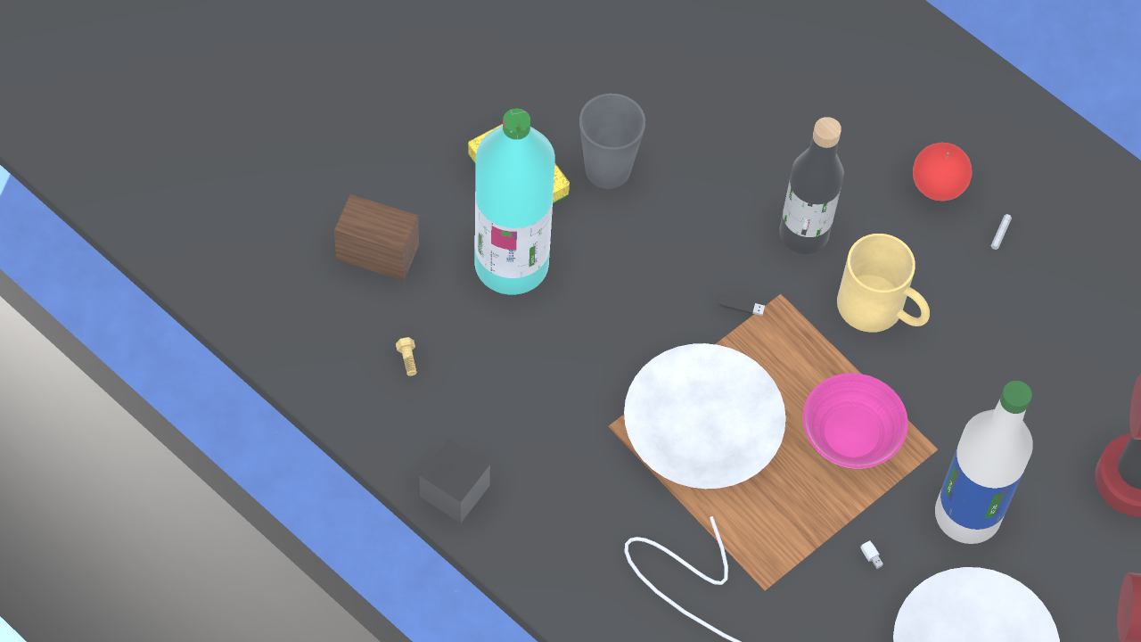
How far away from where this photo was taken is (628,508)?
2.993 meters

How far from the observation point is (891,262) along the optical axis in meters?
3.104

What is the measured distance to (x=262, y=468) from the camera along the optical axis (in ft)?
12.934

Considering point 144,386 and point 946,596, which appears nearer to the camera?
point 946,596

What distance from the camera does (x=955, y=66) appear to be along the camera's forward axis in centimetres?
329.4

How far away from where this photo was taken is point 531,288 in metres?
3.119

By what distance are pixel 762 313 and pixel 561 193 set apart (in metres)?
0.282

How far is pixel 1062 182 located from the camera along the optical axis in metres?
3.220

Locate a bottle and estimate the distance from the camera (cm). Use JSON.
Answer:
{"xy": [513, 205], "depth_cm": 293.8}

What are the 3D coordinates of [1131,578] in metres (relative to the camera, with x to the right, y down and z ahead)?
(0.555, 0.254, 2.624)

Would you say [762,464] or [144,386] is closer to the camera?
[762,464]

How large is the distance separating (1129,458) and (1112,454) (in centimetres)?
5.4

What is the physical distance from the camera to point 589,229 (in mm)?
3164

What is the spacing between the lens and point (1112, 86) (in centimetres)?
432.1

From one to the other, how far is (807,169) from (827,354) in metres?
0.225

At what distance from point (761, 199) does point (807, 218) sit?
11.7cm

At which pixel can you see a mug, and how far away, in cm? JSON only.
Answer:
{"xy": [879, 284], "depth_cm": 313.8}

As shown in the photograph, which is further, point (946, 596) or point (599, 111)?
point (599, 111)

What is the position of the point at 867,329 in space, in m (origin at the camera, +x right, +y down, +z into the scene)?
(0.348, 0.010, 3.106)
